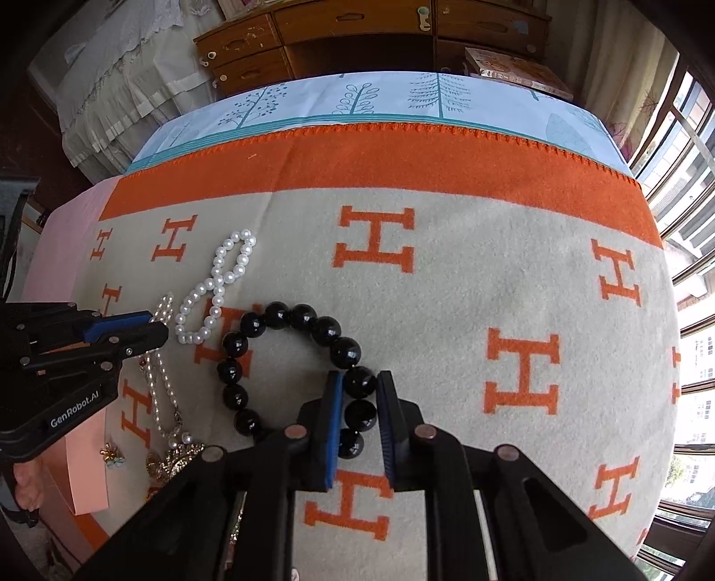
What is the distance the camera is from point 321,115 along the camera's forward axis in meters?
0.207

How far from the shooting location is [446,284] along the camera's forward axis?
142 mm

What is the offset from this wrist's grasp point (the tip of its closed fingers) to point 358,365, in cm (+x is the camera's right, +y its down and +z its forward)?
(-0.1, -0.8, 0.7)

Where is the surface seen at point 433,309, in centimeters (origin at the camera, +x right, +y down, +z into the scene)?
(3.9, 0.1, 13.9)

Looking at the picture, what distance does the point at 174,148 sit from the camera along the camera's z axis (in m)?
0.247

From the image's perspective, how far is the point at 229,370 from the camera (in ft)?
0.448

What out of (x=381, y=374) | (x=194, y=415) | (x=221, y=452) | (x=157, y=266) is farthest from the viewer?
(x=157, y=266)

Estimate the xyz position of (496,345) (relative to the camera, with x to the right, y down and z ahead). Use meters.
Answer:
(0.071, 0.019, 0.128)

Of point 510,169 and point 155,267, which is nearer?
point 510,169

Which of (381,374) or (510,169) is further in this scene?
(510,169)

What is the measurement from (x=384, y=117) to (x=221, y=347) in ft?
0.723

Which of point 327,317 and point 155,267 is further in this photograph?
point 155,267

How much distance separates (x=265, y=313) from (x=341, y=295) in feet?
0.142

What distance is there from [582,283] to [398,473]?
0.508 ft

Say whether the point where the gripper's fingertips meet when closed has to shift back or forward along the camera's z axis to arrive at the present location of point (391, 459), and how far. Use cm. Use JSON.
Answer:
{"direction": "back", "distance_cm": 5.9}

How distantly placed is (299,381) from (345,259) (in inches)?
2.85

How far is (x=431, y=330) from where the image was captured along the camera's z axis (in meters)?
0.136

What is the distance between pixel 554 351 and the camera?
12.1cm

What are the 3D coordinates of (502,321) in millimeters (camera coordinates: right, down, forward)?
(76, 7, 131)

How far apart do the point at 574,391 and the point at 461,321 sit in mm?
81

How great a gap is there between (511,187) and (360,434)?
18.1 centimetres

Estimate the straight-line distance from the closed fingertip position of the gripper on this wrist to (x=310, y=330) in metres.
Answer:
0.038

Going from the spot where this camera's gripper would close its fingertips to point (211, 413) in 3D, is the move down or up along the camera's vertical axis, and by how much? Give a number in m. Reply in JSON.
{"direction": "down", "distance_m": 0.028}

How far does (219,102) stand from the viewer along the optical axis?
268 mm

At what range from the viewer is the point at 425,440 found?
72mm

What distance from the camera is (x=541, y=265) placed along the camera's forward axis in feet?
0.445

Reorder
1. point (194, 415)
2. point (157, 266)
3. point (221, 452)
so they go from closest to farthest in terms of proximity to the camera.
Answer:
1. point (221, 452)
2. point (194, 415)
3. point (157, 266)
